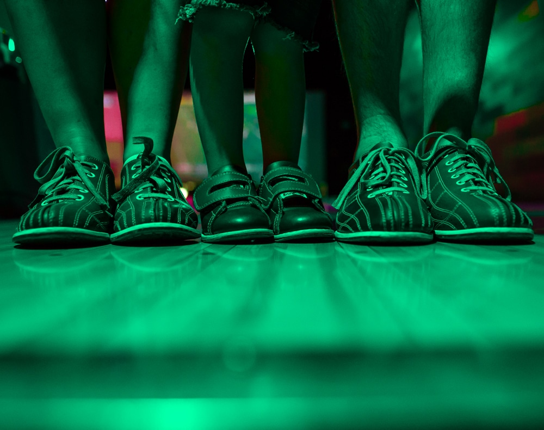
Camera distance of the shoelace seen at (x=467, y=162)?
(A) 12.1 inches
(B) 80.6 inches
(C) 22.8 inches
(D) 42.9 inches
C
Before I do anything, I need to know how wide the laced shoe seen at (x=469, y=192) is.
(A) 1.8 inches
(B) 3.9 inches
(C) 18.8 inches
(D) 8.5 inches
B
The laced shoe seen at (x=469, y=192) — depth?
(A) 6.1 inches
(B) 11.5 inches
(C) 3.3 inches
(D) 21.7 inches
D
